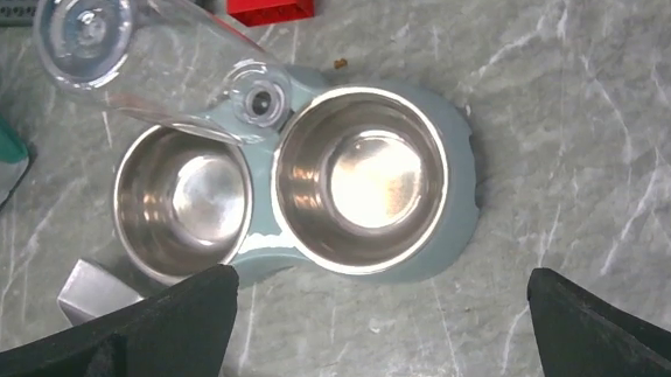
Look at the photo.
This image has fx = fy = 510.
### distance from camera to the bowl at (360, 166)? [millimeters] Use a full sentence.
The range from the camera to the bowl at (360, 166) is 393 millimeters.

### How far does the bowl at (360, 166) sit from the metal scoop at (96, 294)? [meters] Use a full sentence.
The 3D distance between the metal scoop at (96, 294) and the bowl at (360, 166) comes to 0.277 meters.

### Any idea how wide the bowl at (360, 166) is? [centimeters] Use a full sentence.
The bowl at (360, 166) has a width of 12.9 centimeters.

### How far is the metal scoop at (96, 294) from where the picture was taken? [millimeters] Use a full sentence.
Measured from the camera, the metal scoop at (96, 294) is 457 millimeters away.

